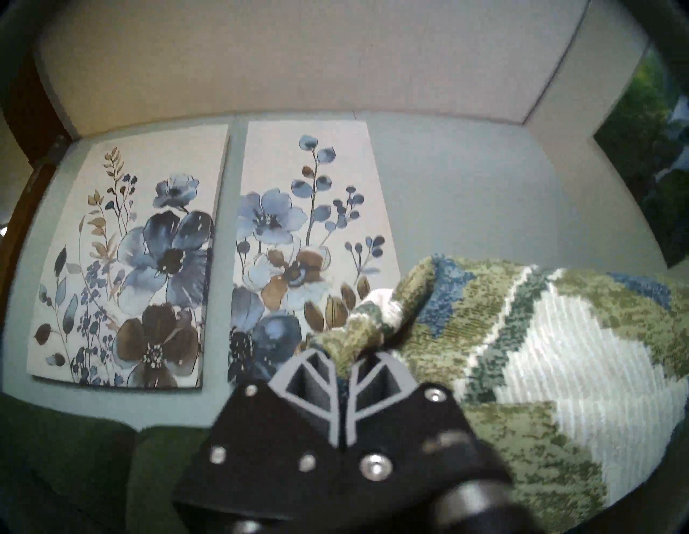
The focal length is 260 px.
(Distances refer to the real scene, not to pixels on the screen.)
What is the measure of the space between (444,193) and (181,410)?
1.41 meters

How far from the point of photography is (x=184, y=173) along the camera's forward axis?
1.15m

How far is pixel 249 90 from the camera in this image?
122.8 centimetres

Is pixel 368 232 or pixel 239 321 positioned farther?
pixel 368 232

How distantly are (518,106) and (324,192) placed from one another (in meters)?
1.36

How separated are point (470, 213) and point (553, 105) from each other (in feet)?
3.47

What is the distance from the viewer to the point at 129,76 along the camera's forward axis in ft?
3.33

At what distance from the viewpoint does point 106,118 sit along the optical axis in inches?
45.69

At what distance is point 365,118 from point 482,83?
0.69 metres

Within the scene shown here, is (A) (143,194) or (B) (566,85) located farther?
(B) (566,85)

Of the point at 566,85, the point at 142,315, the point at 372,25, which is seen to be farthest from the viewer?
the point at 566,85

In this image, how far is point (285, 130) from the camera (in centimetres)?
134.3

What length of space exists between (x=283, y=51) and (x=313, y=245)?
0.95 meters

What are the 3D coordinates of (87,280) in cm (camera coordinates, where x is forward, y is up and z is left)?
(85.8, -4.8, 100.6)

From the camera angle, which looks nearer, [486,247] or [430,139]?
[486,247]

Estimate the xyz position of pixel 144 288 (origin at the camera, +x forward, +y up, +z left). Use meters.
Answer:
(0.875, -0.075, 0.727)

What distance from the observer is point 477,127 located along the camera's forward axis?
1.54 m

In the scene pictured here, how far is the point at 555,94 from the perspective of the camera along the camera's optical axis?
1298mm

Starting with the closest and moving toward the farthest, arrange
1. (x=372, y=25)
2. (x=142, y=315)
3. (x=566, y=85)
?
1. (x=142, y=315)
2. (x=372, y=25)
3. (x=566, y=85)

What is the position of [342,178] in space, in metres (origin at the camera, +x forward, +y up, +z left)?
(1.214, 0.424, 0.002)

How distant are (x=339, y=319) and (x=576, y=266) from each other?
4.068ft

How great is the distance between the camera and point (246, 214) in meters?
1.07

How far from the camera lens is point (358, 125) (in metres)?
1.43
